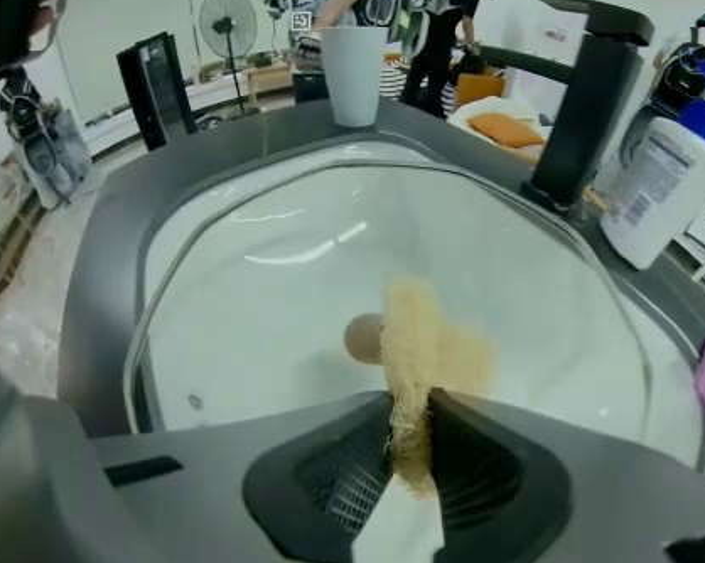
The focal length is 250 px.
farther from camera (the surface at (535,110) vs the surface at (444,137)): the surface at (535,110)
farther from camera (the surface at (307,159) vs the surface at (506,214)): the surface at (307,159)
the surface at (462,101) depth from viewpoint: 6 ft
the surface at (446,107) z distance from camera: 7 ft
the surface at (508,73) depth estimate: 6 ft
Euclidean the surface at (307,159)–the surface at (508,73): 10 ft
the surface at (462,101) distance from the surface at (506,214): 8 ft
